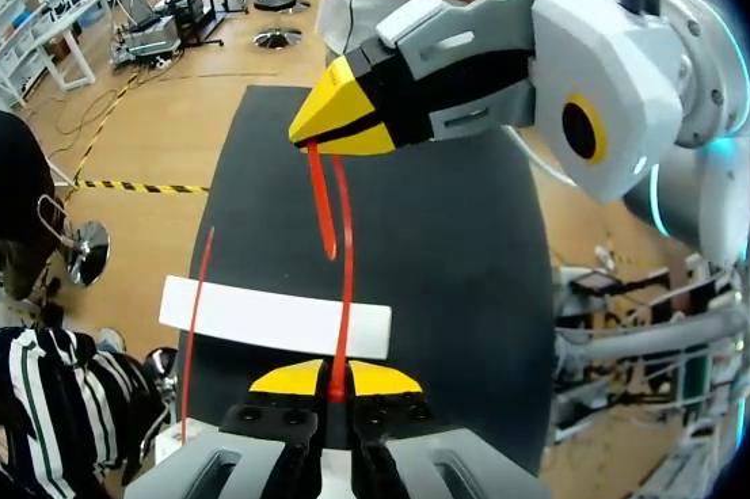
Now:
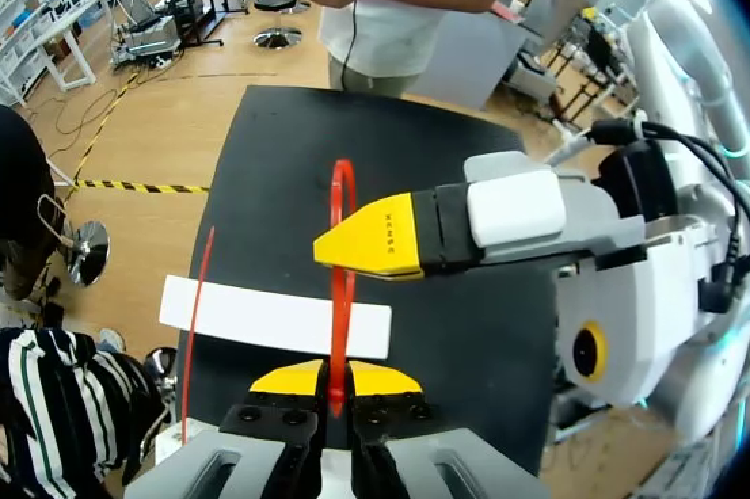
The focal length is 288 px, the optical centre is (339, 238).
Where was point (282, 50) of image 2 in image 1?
[282, 50]
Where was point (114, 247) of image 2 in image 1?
[114, 247]
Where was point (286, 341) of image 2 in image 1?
[286, 341]
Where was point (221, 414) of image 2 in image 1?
[221, 414]
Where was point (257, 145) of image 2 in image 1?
[256, 146]
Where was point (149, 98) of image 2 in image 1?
[149, 98]
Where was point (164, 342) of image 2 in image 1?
[164, 342]
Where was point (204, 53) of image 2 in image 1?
[204, 53]
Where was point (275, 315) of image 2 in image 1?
[275, 315]
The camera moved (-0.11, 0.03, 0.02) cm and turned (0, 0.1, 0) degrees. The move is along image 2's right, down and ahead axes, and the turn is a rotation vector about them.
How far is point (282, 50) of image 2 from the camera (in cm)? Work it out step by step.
In image 1: (282, 50)
Lens distortion: too large to triangulate
Depth ≈ 174.1 cm
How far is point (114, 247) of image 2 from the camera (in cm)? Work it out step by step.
In image 1: (114, 247)
Lens distortion: too large to triangulate
Depth ≈ 115.7 cm
